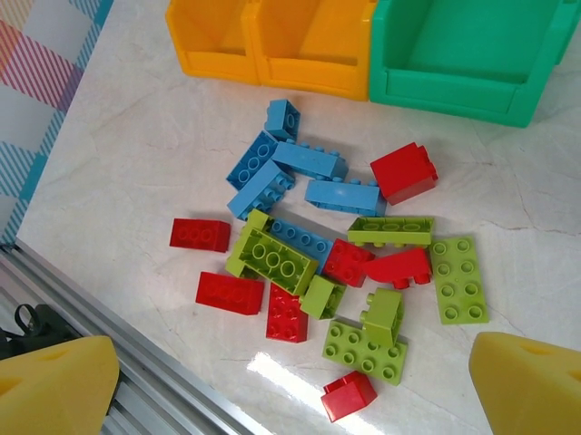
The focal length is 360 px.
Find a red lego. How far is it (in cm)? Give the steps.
Position in the image: (404, 172)
Endpoints: (379, 185), (431, 161)
Size in pixels = sqrt((431 - 379)^2 + (185 - 161)^2) = 57 px
Actual size: about 4.4 cm
Depth = focal length * actual size / size in pixels = 360 * 4.4 / 57 = 27.8 cm
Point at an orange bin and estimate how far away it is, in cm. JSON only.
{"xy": [206, 27], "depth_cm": 42.2}
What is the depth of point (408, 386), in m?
0.272
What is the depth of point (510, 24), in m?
0.290
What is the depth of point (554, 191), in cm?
25.4
